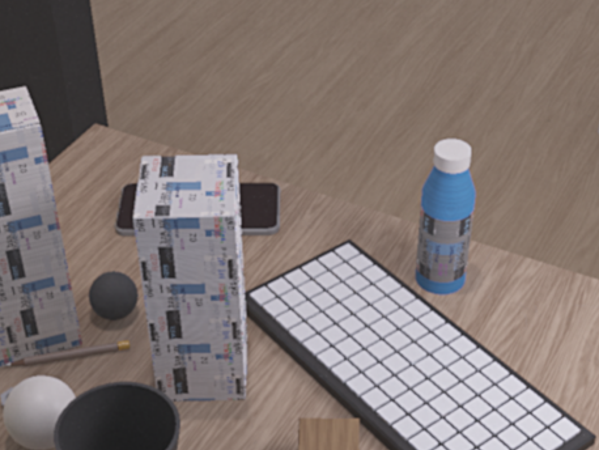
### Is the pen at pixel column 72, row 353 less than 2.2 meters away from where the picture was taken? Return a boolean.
true

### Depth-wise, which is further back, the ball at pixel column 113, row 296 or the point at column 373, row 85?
the point at column 373, row 85

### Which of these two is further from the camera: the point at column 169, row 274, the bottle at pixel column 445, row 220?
the bottle at pixel column 445, row 220

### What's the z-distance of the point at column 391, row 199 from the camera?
2.381 meters

